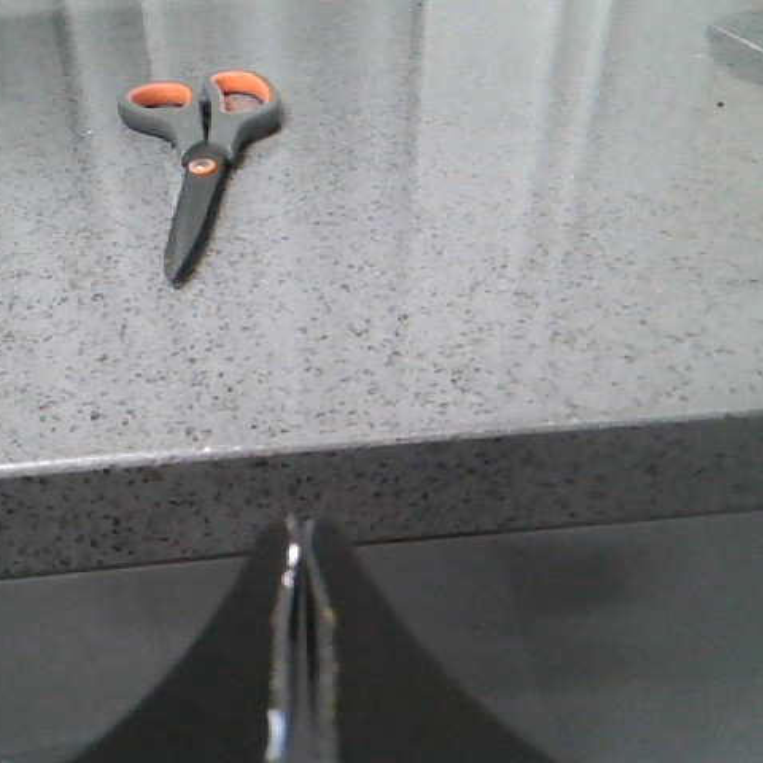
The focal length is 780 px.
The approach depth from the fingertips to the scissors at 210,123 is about twenty-eight centimetres.
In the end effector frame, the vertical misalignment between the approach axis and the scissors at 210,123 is five centimetres up.
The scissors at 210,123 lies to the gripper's left.
